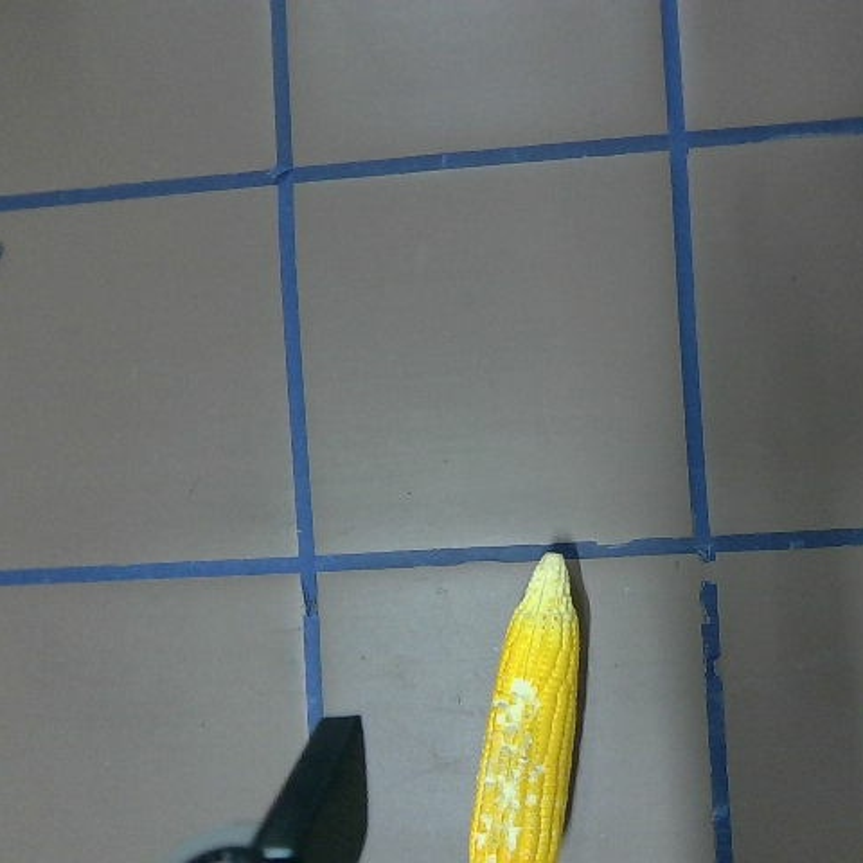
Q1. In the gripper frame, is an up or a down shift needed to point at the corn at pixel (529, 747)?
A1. Down.

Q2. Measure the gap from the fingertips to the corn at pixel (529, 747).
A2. About 31.4 centimetres.

